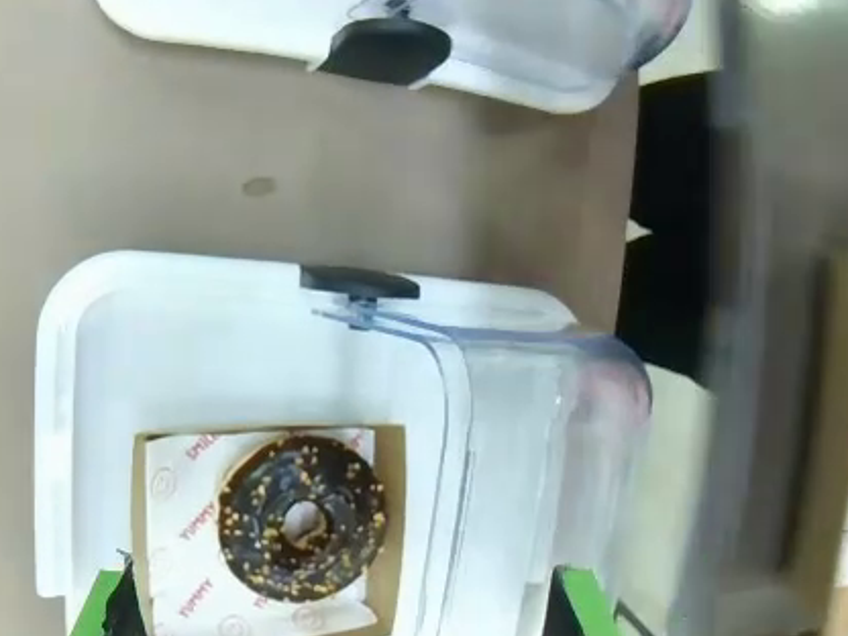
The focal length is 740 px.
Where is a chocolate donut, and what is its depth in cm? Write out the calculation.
Location: (298, 478)
Opposite edges: (219, 517), (384, 517)
Size in the image = 384 - 219 = 165 px
Physical size ≈ 8.9 cm
Depth = focal length * physical size / size in the image = 740 * 8.9 / 165 = 39.9 cm
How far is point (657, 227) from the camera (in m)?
0.447
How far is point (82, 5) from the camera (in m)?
0.333
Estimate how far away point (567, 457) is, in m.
0.246
